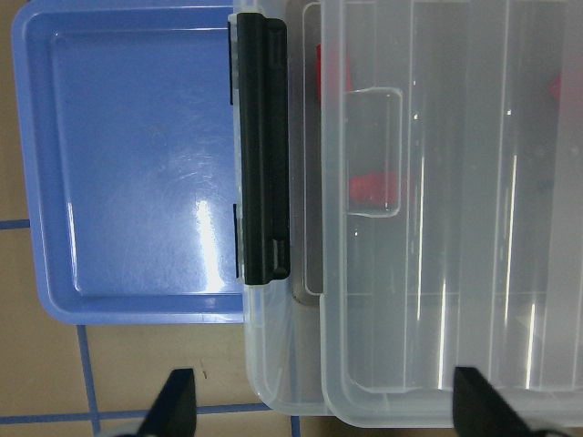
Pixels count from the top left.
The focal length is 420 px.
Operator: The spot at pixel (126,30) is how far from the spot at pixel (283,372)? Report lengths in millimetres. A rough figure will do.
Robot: 368 mm
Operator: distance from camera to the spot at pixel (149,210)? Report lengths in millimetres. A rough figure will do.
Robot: 461 mm
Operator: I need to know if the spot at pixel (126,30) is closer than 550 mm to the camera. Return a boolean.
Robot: True
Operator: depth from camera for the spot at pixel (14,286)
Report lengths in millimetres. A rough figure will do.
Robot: 476 mm
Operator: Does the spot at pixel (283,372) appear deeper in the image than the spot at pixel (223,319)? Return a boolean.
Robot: False
